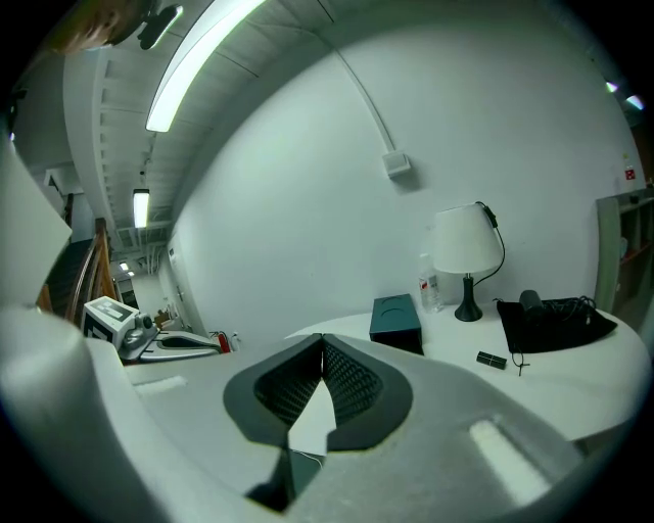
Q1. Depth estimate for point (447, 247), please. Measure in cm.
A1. Looks like 36.2 cm.

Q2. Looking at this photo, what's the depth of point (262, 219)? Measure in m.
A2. I'd say 0.899 m.

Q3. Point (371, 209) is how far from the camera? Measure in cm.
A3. The depth is 59.7 cm.

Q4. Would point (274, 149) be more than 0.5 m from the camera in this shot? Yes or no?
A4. Yes

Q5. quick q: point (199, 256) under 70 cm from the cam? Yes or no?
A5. No

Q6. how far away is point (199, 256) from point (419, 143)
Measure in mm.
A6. ~2194 mm

